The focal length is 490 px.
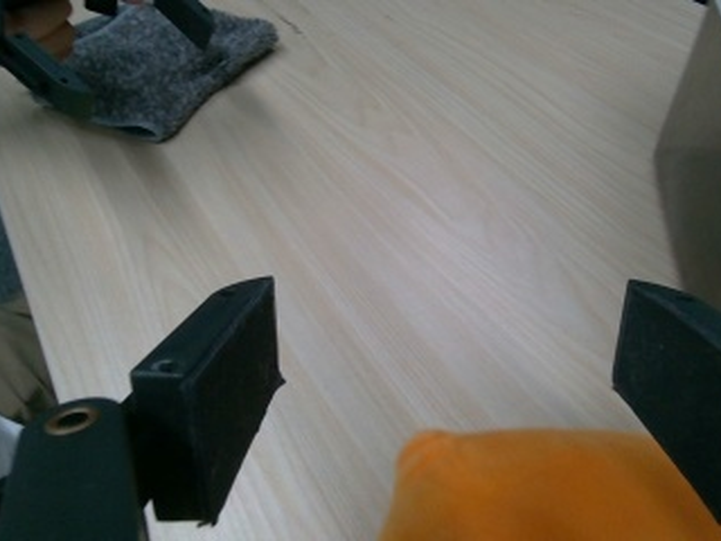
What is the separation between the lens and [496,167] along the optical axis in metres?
0.33

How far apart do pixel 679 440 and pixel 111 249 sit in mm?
308

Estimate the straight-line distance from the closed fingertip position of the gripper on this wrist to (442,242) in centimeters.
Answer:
18.4

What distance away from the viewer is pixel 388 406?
232 millimetres

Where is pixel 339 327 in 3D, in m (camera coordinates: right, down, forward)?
(-0.011, 0.030, 0.261)

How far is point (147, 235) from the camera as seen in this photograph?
0.31 metres

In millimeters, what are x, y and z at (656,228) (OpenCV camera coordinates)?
(181, -25, 284)

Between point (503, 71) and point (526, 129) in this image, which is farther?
point (503, 71)

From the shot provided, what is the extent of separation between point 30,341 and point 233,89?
24.1 cm

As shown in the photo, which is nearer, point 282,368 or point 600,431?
point 600,431

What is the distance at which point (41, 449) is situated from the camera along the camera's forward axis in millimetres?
60

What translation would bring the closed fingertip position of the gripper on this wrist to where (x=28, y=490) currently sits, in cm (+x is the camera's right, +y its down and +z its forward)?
(-5.2, 1.6, -5.8)

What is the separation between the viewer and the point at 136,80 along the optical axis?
1.246 ft

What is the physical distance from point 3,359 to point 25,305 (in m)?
0.06

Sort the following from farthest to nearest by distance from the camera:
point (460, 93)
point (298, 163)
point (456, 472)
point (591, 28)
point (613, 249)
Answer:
point (591, 28)
point (460, 93)
point (298, 163)
point (613, 249)
point (456, 472)

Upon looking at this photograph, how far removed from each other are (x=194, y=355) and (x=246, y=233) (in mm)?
242

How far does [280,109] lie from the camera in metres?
0.38

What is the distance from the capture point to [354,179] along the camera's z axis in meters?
0.33

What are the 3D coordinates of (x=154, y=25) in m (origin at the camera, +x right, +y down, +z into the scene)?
(-0.160, -0.191, 0.395)

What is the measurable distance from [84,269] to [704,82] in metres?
0.36

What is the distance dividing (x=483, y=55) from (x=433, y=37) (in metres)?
0.05

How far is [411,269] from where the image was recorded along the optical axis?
0.28 metres

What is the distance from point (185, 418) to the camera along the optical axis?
0.07 m

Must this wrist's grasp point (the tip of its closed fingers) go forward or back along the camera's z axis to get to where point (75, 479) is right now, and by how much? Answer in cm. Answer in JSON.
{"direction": "back", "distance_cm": 5.7}

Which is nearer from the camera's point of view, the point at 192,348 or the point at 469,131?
the point at 192,348

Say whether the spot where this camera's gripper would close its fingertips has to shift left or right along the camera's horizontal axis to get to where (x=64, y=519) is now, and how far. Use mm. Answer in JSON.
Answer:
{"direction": "left", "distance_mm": 46}

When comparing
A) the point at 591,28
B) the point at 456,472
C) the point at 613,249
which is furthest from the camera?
the point at 591,28
